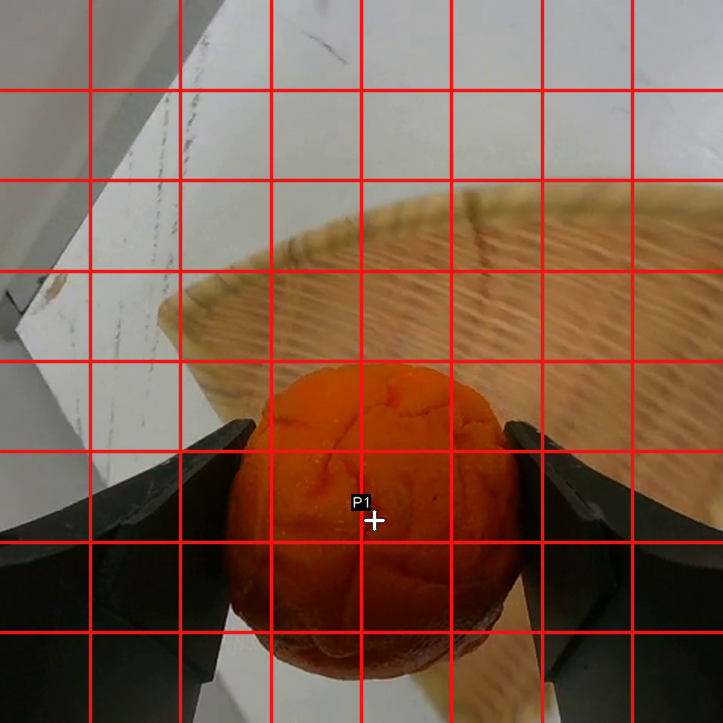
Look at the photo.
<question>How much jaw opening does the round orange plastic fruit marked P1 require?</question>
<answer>5.8 cm.</answer>
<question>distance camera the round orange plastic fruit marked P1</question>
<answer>10.1 cm.</answer>
